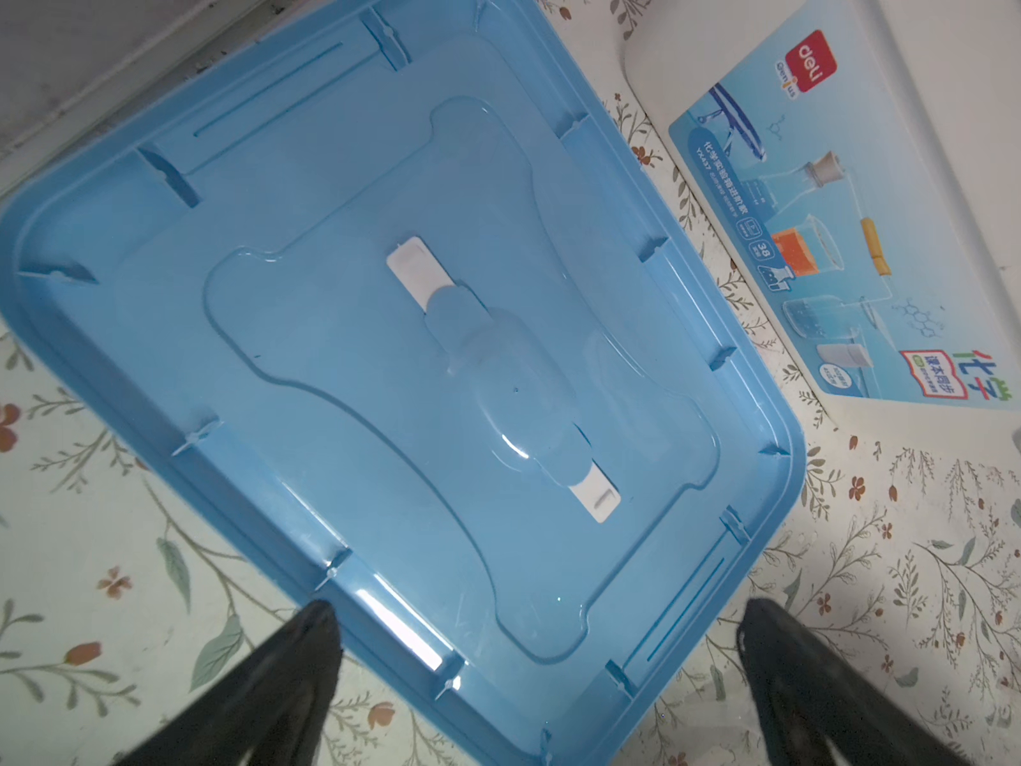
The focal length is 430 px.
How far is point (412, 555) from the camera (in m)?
0.201
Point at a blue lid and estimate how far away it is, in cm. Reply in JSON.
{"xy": [394, 345], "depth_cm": 19.7}
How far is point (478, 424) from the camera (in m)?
0.210
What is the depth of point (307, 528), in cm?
18.7
